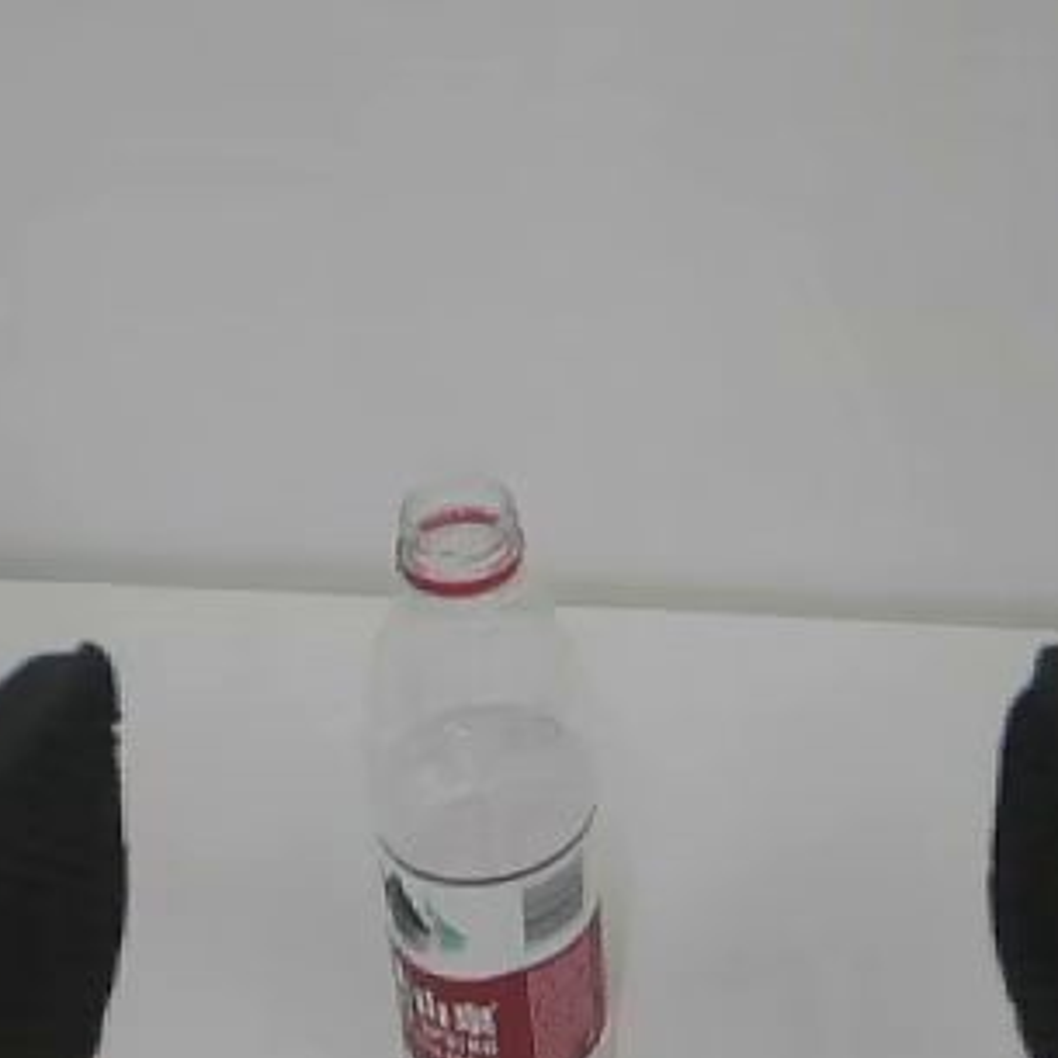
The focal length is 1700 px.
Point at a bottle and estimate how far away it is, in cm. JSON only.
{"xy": [473, 737], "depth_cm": 43.7}
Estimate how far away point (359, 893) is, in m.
0.584
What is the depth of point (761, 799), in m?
0.614
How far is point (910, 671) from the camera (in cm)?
66.8
